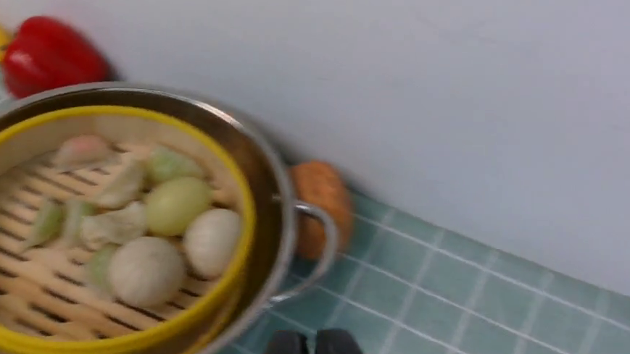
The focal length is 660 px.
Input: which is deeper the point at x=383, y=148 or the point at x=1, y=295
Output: The point at x=383, y=148
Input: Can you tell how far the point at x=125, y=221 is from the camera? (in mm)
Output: 492 mm
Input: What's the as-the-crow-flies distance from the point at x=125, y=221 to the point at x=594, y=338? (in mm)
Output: 385 mm
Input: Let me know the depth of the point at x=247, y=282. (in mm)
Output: 464 mm
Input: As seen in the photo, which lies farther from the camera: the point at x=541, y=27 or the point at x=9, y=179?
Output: The point at x=9, y=179
